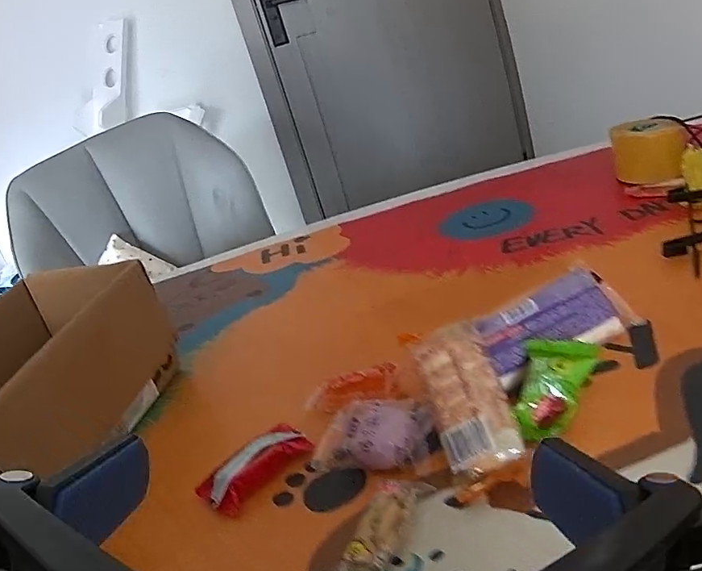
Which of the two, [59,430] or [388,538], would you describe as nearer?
[388,538]

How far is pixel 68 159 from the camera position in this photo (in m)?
1.036

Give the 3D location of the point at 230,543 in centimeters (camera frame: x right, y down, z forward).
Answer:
(-6.5, 14.0, 30.1)

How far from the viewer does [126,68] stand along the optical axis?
1.853 metres

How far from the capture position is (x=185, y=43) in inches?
74.14

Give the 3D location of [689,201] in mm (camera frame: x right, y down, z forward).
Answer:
(305, -77, 478)

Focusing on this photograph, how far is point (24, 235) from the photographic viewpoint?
3.024 feet

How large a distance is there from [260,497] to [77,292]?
26.5cm

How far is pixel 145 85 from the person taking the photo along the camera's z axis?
6.321 ft

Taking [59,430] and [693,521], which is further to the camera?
[59,430]

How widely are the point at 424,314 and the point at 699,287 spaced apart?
0.209 meters

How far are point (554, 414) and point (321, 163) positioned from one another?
1895 mm

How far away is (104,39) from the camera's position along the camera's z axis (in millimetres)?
1837

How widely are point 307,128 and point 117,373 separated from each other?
1766mm

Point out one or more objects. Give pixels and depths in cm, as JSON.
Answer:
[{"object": "long cracker pack", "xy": [469, 405], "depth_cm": 29.8}, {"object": "orange packet", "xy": [357, 385], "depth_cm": 36.4}, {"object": "green packet", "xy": [553, 387], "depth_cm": 30.4}, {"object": "purple pouch", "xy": [374, 431], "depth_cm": 31.9}, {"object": "red bar", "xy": [249, 468], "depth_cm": 32.9}]

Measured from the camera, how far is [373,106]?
80.75 inches

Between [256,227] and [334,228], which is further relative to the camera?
[256,227]

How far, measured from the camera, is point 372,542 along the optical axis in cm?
25.8
